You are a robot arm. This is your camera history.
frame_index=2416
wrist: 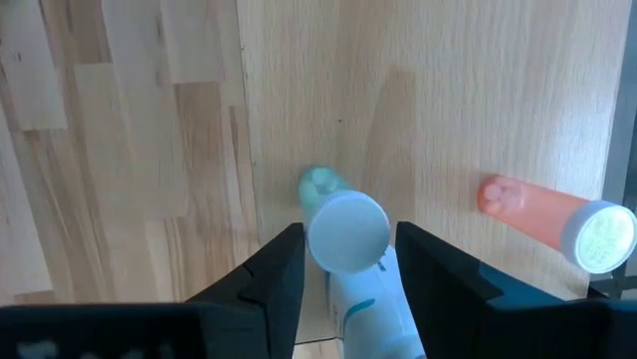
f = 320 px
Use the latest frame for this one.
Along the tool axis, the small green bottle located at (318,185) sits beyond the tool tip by 4.3 centimetres.
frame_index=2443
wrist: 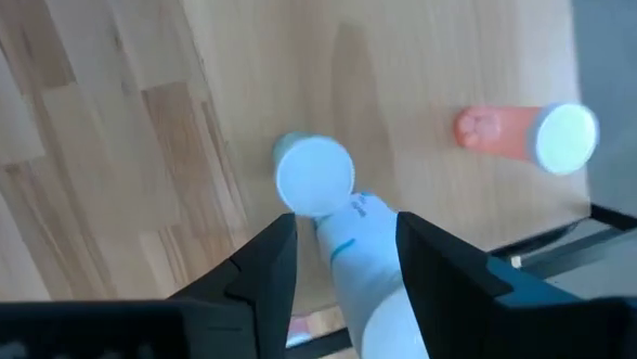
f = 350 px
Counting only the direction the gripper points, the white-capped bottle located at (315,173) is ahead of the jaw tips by 1.1 centimetres.
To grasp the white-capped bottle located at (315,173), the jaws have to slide left.
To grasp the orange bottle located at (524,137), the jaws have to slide right.
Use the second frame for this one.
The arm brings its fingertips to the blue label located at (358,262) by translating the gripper 0.3 centimetres right, 1.6 centimetres down and 0.4 centimetres forward.
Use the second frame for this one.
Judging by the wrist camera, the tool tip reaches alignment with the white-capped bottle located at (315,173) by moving up.
